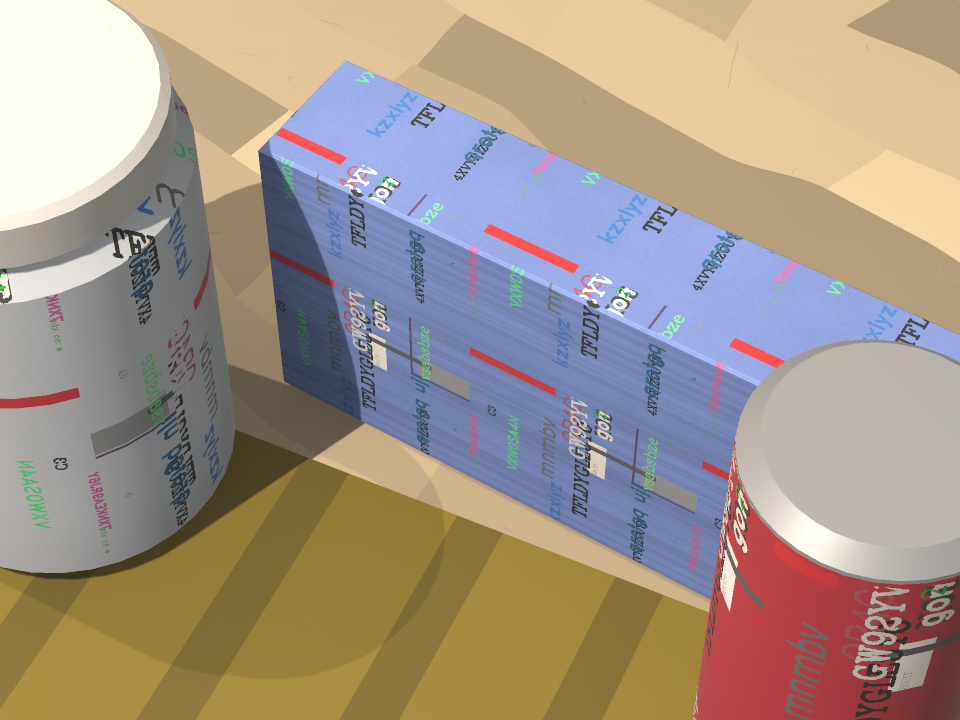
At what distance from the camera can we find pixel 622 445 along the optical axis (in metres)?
0.498

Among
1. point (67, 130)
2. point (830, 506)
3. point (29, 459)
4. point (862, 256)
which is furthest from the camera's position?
point (862, 256)

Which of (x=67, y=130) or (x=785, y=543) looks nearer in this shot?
(x=785, y=543)

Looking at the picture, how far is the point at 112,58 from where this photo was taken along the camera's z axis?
1.510 feet

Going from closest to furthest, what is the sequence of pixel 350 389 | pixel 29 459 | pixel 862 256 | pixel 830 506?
1. pixel 830 506
2. pixel 29 459
3. pixel 350 389
4. pixel 862 256

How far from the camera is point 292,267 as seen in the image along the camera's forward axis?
0.523m

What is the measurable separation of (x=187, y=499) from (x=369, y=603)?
5.0cm

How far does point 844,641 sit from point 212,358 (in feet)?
0.595

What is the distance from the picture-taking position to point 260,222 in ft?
1.970

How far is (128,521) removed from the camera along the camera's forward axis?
51.2 centimetres

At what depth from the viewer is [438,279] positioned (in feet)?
1.617

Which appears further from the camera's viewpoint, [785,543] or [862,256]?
[862,256]

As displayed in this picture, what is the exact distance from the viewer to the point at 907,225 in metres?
0.600

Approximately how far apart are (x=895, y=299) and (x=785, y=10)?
0.115m

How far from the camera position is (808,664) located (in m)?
0.398

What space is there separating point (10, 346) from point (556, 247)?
0.118 meters

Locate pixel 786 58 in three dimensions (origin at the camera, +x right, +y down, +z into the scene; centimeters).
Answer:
(9.0, -8.8, 64.1)

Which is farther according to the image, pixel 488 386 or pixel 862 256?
pixel 862 256

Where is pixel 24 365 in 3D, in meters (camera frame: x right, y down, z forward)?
(-0.095, 0.001, 0.460)

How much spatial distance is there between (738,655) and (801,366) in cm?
5.9

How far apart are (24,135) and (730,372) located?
0.153 metres

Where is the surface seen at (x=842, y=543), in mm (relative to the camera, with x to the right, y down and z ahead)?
(62, 31, 372)

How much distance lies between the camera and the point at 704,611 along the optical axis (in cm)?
52.1
